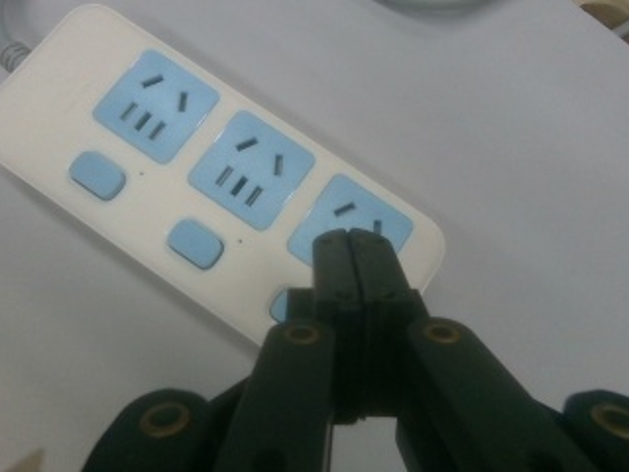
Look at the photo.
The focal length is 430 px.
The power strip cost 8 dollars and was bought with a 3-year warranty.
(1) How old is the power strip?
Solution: I can't tell the power strip's age from the photo.
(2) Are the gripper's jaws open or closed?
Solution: The gripper's jaws are closed together.
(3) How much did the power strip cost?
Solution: The power strip cost 8 dollars.
(4) Depth ordering question: the spot at column 380, row 353 in front of the power strip at column 189, row 185 relative to the camera? Reply YES or NO.
Solution: YES
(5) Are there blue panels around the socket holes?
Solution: Yes, they are blue.
